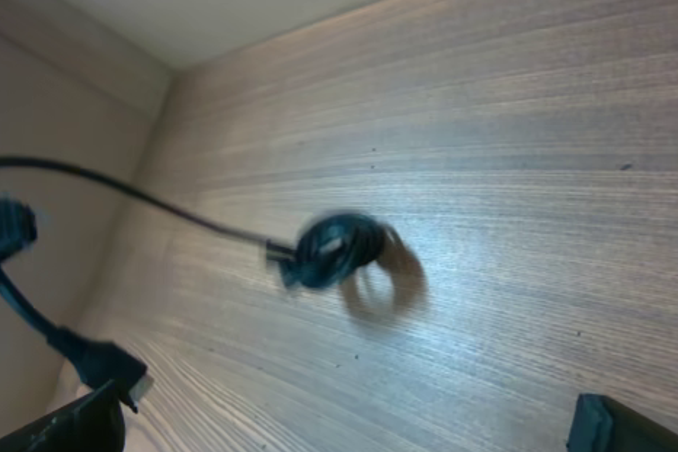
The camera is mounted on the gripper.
<question>Along the direction of approach, how far does the small knotted black coil at <336, 252> lie ahead of the tips, in inches? Format: JSON</question>
<answer>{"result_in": 11.8}</answer>
<question>Should you shift left or right to be lined up with the small knotted black coil at <336, 252>? Format: JSON</question>
<answer>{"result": "left"}</answer>
